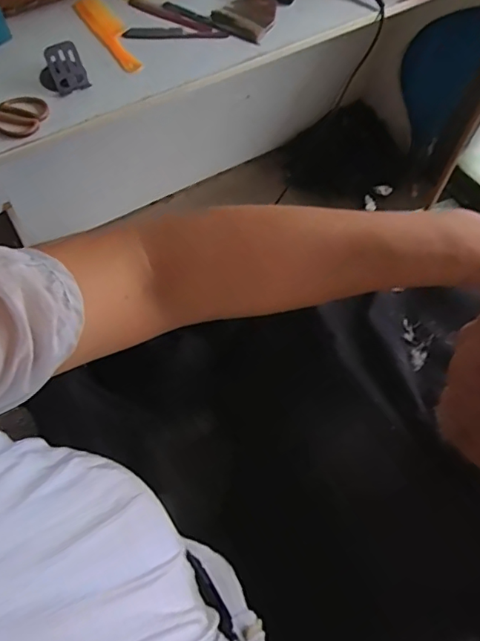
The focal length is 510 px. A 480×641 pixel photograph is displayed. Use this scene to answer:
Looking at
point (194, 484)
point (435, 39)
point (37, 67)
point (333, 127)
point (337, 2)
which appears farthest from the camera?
point (333, 127)

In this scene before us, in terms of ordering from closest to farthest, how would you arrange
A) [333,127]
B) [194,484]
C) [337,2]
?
1. [194,484]
2. [337,2]
3. [333,127]

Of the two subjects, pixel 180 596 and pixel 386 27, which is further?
pixel 386 27

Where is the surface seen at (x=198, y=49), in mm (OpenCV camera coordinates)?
(-81, -526, 939)

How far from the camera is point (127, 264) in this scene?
27.7 centimetres

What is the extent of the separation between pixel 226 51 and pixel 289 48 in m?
0.138

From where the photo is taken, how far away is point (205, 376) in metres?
0.775

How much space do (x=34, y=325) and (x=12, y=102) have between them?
0.728 m

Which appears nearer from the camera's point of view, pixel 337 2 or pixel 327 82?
pixel 337 2

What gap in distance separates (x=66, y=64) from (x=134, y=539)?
0.820 meters

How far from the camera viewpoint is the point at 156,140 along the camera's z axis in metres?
1.095

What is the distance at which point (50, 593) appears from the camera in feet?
0.681

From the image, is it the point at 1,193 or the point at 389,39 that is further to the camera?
the point at 389,39

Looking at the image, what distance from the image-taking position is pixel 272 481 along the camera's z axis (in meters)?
0.634

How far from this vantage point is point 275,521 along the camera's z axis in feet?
2.024

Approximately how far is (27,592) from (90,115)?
815 millimetres

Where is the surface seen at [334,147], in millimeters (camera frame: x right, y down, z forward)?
(344, -640, 1850)

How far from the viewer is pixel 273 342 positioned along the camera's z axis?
0.775 m

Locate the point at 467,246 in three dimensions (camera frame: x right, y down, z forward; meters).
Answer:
(0.131, -0.044, 0.300)

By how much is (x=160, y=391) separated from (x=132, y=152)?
1.913 ft

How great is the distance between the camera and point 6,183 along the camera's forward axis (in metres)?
0.862

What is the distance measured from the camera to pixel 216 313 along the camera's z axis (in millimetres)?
320

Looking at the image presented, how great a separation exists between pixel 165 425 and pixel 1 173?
51.1 cm
